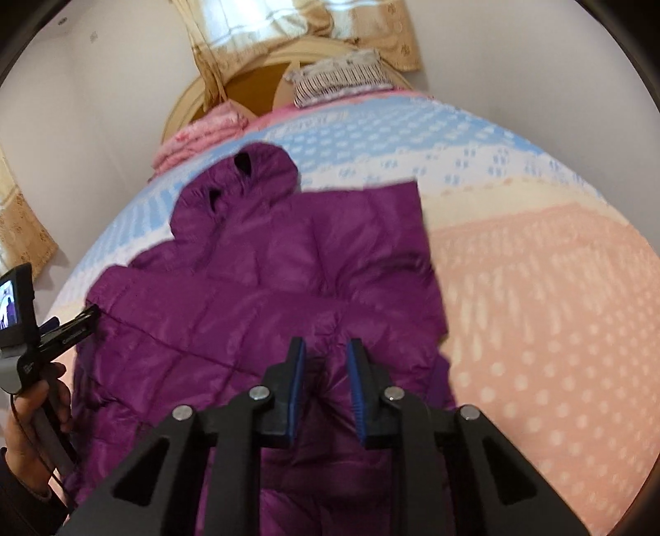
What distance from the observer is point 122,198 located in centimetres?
168.4

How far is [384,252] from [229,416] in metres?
0.146

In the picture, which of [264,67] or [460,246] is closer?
[460,246]

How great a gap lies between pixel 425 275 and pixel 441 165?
0.248 metres

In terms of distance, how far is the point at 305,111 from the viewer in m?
1.021

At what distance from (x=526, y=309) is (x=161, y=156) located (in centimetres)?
162.9

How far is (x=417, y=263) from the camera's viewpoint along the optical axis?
0.562ft

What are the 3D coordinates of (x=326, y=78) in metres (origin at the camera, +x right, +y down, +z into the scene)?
(0.024, -1.143, 1.081)

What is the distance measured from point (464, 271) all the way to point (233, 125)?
140.0 centimetres

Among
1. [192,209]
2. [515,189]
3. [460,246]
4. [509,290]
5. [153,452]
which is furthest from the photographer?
[192,209]

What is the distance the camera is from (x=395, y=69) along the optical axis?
114.5 centimetres

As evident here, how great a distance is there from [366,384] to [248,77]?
182.5 cm

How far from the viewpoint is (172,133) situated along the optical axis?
142.5 centimetres

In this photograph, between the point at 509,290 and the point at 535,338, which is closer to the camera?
the point at 535,338

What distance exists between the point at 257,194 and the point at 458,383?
1.123 feet

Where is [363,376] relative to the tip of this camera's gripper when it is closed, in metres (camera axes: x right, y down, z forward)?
(0.014, -0.002, -0.042)

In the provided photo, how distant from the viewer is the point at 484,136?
0.381 metres

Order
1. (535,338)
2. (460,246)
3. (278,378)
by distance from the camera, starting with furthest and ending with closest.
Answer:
(460,246)
(535,338)
(278,378)

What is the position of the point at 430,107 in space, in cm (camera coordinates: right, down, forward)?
(34.5, -55.8, 61.6)

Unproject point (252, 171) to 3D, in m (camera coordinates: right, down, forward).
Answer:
(-0.117, -0.183, 0.383)

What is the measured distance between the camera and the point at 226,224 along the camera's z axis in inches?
12.74

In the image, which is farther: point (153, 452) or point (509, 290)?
point (509, 290)

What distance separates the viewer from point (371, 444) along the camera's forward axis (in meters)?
0.064

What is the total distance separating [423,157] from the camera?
0.352 metres

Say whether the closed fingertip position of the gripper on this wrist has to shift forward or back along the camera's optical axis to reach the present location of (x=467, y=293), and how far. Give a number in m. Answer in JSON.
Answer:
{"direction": "forward", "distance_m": 0.040}

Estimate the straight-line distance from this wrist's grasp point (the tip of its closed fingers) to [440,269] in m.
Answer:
0.126

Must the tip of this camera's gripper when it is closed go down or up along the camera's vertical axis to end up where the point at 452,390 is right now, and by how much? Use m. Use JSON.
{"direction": "down", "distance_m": 0.028}
